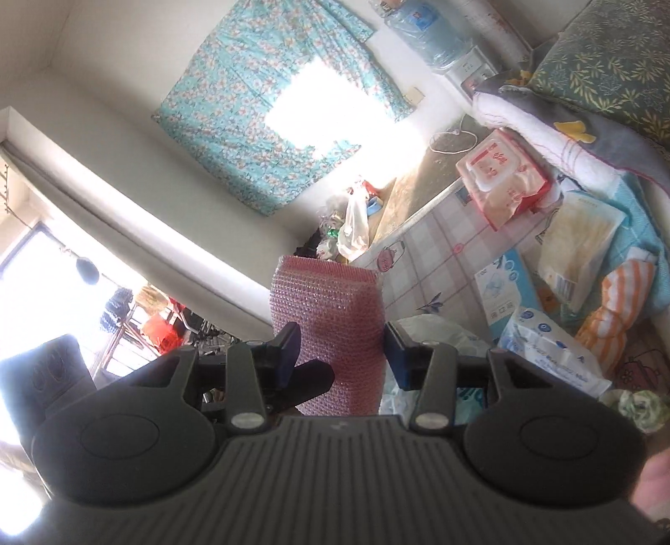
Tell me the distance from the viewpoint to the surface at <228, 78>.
1.53 metres
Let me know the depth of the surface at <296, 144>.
1.81 metres
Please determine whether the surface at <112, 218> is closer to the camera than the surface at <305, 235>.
yes
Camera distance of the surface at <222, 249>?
1.80 metres
